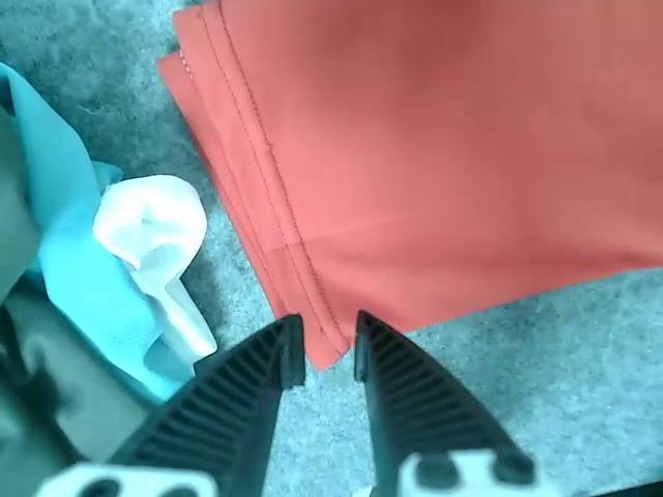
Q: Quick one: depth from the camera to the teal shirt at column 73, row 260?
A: 15.2 centimetres
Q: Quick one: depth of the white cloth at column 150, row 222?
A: 17.1 centimetres
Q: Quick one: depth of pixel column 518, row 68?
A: 18.4 centimetres
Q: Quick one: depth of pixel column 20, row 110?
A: 15.4 centimetres
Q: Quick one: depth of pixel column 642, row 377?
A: 23.9 centimetres
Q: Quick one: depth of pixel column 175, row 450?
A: 8.3 centimetres
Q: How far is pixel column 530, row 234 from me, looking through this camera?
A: 19.2 centimetres
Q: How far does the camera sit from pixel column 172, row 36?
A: 18.1 centimetres
